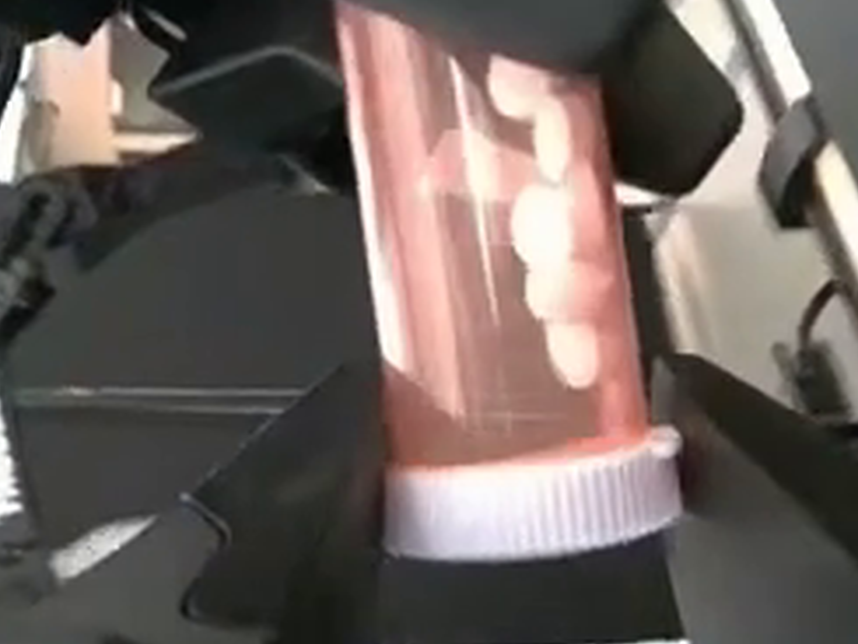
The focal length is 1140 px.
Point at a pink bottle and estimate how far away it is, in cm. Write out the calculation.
Position in the image: (534, 477)
Endpoints: (490, 57), (537, 559)
Size in the image = √((537 - 490)² + (559 - 57)²) = 504 px
Actual size ≈ 4.1 cm
Depth = focal length × actual size / size in the image = 1140 × 4.1 / 504 = 9.3 cm
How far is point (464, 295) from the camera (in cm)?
9.6
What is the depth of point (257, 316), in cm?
230.4
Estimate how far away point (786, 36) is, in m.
0.511
